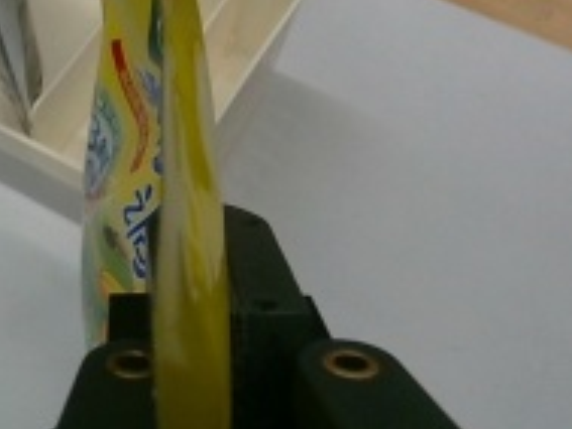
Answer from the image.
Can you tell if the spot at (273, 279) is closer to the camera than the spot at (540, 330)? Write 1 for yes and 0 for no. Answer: 1
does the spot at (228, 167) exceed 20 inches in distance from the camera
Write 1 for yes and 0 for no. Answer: 0
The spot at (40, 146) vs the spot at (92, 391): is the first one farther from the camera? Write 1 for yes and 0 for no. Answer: 1
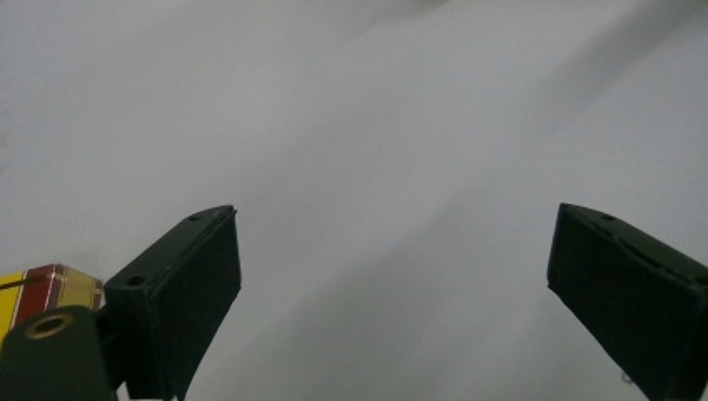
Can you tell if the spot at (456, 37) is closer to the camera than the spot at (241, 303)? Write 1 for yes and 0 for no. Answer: 0
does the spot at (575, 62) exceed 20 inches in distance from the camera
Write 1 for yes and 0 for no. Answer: 0
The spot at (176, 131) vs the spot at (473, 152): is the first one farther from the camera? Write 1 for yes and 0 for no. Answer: 1
